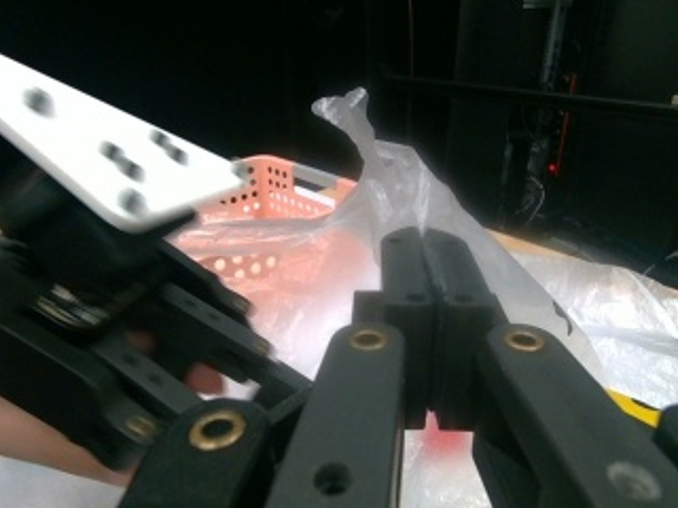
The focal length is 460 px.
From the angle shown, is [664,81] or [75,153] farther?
[664,81]

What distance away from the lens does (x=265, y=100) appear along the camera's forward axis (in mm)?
1383

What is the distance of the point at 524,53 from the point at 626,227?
0.79 meters

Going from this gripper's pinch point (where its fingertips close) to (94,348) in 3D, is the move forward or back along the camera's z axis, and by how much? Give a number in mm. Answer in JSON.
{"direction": "forward", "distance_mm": 34}

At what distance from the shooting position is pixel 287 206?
1.889 ft

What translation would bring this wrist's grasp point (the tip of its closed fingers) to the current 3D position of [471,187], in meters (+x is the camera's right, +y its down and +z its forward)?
(0.479, -0.257, 1.576)

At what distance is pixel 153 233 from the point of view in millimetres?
142

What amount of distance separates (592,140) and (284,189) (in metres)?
1.55

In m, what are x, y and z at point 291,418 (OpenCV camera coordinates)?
(-0.007, 0.024, 0.067)

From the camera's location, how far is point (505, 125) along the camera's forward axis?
5.407ft

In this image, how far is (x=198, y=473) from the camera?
0.169 feet

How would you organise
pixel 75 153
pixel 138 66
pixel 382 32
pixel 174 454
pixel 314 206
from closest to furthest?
pixel 174 454
pixel 75 153
pixel 314 206
pixel 138 66
pixel 382 32

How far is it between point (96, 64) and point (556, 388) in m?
1.20

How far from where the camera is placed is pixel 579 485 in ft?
0.14

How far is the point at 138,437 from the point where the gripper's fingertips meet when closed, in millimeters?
92

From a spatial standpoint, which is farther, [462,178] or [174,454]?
[462,178]

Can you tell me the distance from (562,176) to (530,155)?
0.535 feet

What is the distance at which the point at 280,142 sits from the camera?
146.0cm

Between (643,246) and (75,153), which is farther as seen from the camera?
(643,246)

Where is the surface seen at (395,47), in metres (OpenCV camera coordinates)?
(0.185, -0.669, 1.475)

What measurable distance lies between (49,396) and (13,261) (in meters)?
0.04

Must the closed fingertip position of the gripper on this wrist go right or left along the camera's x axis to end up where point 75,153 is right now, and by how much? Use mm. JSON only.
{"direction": "left", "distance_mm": 86}

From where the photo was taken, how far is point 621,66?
165.7 cm

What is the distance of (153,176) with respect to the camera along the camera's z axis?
0.441 feet

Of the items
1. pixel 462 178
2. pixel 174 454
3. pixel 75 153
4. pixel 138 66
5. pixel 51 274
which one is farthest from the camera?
pixel 462 178

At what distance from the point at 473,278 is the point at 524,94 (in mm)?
1136

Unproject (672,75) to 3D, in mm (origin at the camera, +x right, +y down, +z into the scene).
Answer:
(1186, -638, 1518)
